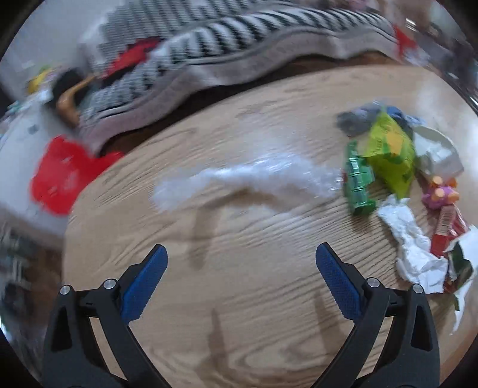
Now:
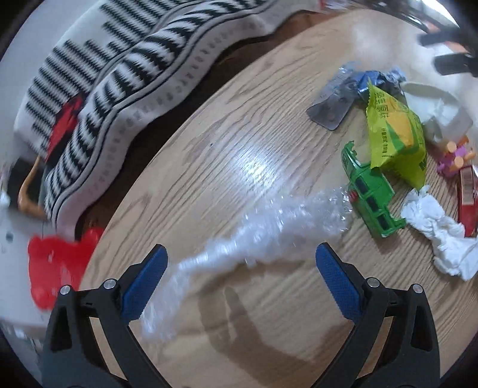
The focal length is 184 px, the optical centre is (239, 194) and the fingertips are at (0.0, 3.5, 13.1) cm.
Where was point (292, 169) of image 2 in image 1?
[310, 147]
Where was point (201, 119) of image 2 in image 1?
[257, 95]
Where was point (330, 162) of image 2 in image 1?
[338, 154]
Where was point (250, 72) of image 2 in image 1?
[309, 79]
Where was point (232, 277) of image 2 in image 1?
[234, 201]
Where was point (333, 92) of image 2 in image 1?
[361, 114]
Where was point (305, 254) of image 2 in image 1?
[296, 203]
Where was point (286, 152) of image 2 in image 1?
[310, 137]
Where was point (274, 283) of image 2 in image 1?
[263, 216]
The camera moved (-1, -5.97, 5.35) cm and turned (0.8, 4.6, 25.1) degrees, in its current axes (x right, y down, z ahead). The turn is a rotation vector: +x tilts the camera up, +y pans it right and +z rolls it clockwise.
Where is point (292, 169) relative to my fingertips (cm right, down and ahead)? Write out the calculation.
Match in image 1: (310, 147)
Lens distortion: too large to triangulate
Estimated depth ≈ 16.4 cm
Right of the camera ≈ 4.9 cm
Down from the camera ≈ -2.4 cm
Offset = (right, down, depth) - fingertips = (4.9, -2.4, 16.4) - (0.0, 3.5, 13.1) = (4.9, -5.9, 3.3) cm
Between the fingers? no
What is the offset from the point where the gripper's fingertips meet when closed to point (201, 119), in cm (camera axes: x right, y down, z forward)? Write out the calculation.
Match in image 1: (257, 95)
Lens distortion: too large to triangulate
Estimated depth ≈ 22.8 cm
Right of the camera ≈ -5.1 cm
Down from the camera ≈ -10.1 cm
Offset = (right, down, depth) - fingertips = (-5.1, -10.1, 22.8) - (0.0, 3.5, 13.1) = (-5.1, -13.6, 9.7) cm
Between the fingers? no
